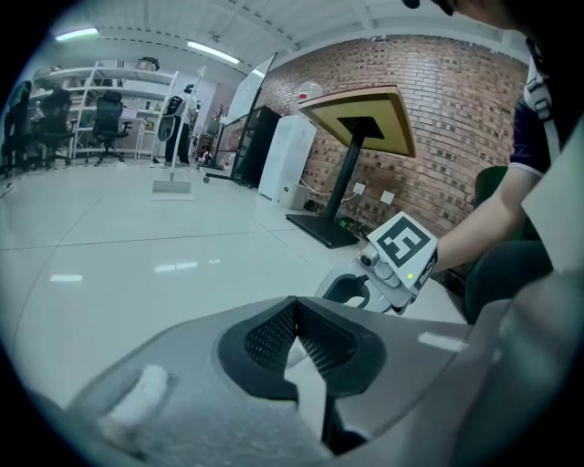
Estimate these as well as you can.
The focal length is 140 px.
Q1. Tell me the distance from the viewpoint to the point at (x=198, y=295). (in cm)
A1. 24.3 centimeters

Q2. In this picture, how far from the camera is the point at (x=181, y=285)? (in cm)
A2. 24.2 centimeters

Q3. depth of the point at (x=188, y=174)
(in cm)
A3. 139.2 centimeters

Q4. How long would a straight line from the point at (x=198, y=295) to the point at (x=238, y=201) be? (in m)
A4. 0.824 meters

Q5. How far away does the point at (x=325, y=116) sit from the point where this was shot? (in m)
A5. 0.689 meters

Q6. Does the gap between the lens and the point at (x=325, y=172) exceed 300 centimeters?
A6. Nope

